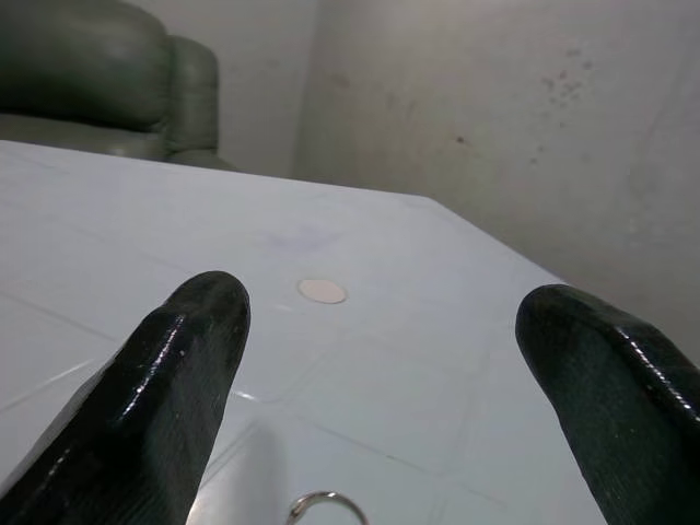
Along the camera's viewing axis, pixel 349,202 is 822 millimeters out.
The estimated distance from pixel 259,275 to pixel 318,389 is 162 millimeters.
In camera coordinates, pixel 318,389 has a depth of 296 millimeters.
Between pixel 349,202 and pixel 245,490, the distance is 646 millimeters.
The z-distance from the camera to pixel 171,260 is 409 millimeters.
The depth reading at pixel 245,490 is 217 millimeters.
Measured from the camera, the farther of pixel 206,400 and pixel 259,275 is pixel 259,275.
